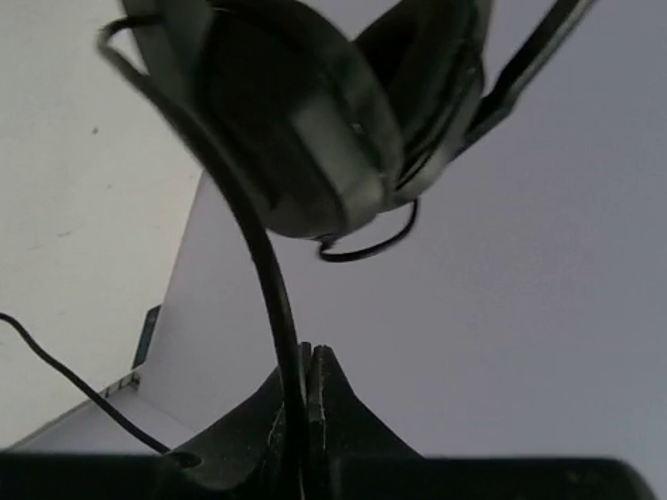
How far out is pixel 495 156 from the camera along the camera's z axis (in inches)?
25.21

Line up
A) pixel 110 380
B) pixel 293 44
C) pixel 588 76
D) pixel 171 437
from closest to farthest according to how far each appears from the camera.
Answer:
pixel 171 437
pixel 293 44
pixel 588 76
pixel 110 380

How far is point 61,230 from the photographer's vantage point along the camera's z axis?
0.566 m

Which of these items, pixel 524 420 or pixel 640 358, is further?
pixel 524 420

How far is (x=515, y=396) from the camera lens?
0.695 meters

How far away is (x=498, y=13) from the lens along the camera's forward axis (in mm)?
607

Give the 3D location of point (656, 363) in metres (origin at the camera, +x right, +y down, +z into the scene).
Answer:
(0.372, 0.131, 0.628)

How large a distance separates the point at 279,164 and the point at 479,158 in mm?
510

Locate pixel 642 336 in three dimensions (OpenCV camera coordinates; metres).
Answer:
(0.354, 0.100, 0.628)

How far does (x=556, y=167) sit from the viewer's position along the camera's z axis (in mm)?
620

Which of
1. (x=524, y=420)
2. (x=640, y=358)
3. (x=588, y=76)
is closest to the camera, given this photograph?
(x=588, y=76)

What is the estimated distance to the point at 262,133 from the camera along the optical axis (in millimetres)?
174

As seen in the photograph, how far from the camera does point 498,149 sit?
0.638 m

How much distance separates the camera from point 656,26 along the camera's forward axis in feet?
1.835

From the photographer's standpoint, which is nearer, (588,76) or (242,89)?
(242,89)

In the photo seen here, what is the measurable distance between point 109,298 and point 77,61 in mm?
315

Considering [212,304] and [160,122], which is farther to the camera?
[212,304]

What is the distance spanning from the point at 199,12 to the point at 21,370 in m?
0.571

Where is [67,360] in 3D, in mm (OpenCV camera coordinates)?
(-330, 138, 676)

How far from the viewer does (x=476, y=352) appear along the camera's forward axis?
700 millimetres

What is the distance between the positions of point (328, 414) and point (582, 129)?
60.6 centimetres

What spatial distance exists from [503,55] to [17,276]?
55.6 cm

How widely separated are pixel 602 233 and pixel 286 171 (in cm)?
54.1
